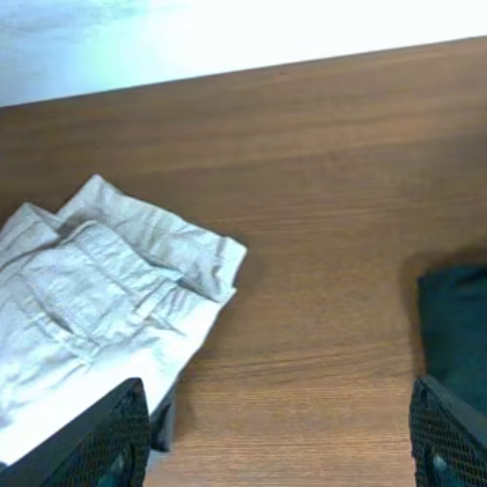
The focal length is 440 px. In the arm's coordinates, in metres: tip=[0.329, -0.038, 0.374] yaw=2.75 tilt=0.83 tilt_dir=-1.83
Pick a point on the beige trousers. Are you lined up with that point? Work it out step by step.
Beige trousers: pixel (65, 318)
Spot straight below the gripper: (335, 409)
Gap right in the picture ≈ -0.257 m
Gap up in the picture ≈ 0.081 m
Picture right, in the arm's axes = (cos(yaw), sin(yaw)) = (cos(2.75), sin(2.75)) = (-0.924, 0.382)
Picture up, in the arm's axes = (-sin(yaw), cos(yaw)) = (-0.382, -0.924)
Move = gap right × picture right + gap up × picture up = -0.257 × (-0.924, 0.382) + 0.081 × (-0.382, -0.924) = (0.207, -0.173) m
Target = tip + move = (0.329, -0.038) + (0.207, -0.173) = (0.536, -0.211) m
Length of the move = √(0.207² + (-0.173)²) = 0.270 m
Lined up (within 0.02 m)? 0.270 ≥ 0.02, so no
